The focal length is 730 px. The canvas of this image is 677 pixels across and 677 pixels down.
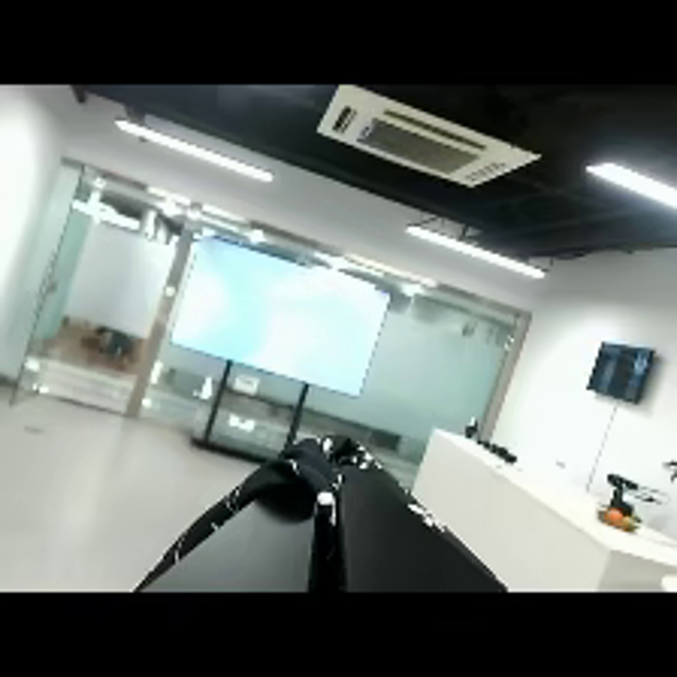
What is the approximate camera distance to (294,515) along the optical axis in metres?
0.125

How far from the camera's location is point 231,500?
0.444ft

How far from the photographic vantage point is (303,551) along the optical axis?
111mm

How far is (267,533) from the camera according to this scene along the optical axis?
0.119m
